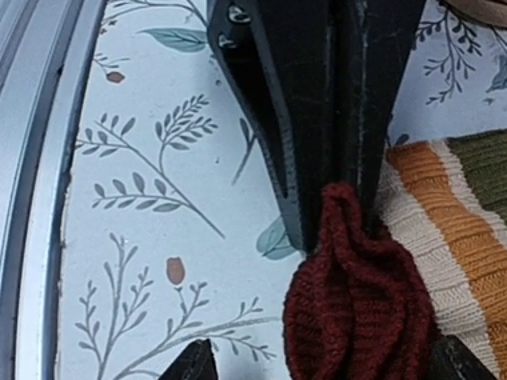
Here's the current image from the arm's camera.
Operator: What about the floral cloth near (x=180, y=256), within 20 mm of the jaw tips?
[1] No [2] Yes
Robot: 1
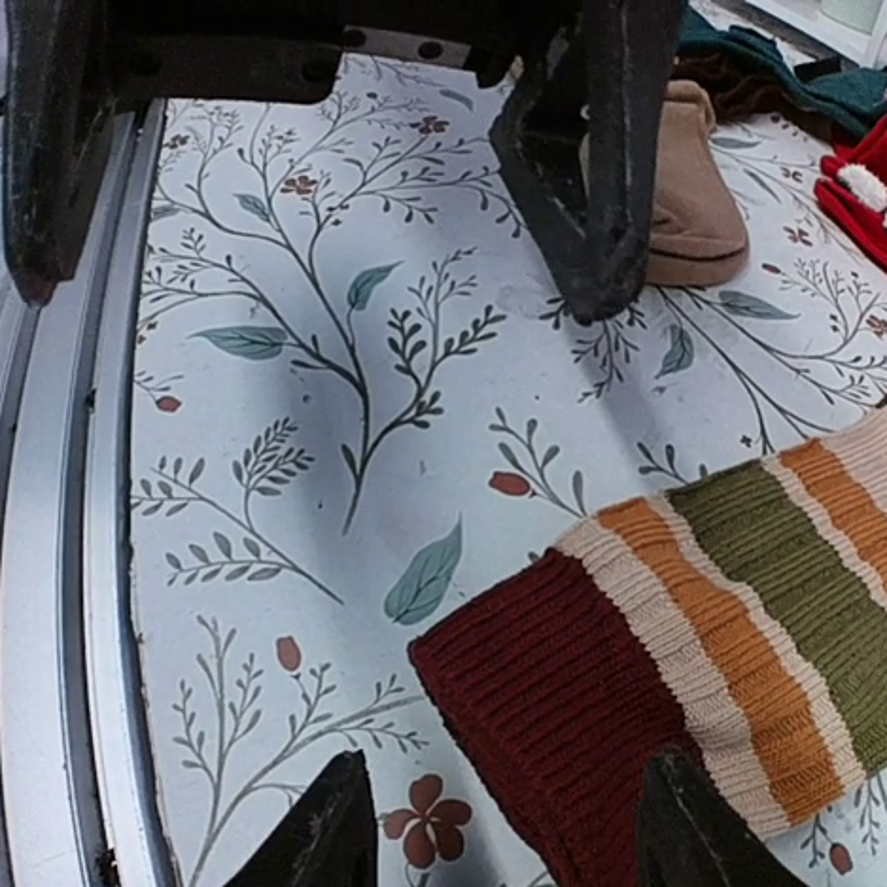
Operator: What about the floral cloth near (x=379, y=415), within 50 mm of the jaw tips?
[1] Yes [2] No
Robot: 2
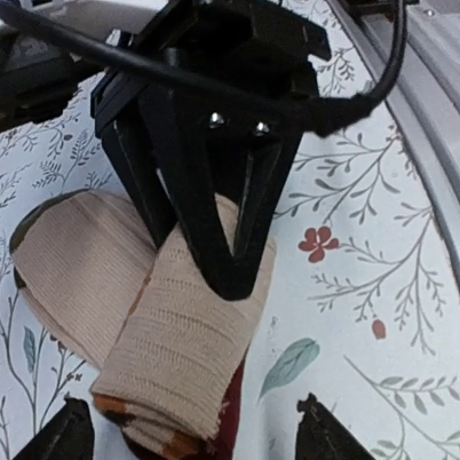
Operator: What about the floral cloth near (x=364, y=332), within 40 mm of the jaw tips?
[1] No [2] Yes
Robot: 1
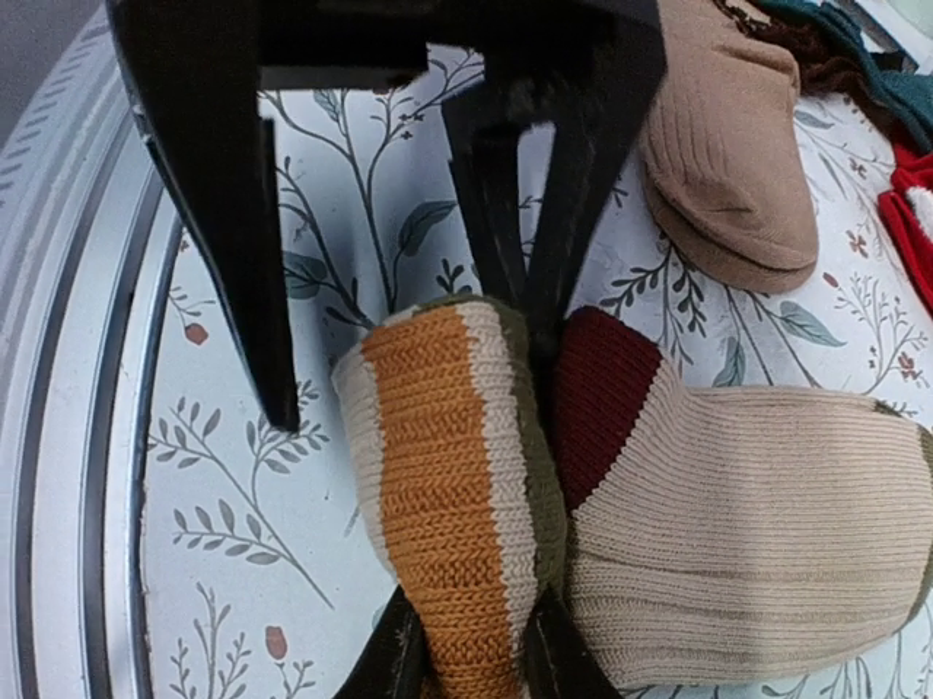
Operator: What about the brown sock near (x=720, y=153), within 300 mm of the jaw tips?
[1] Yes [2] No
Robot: 1
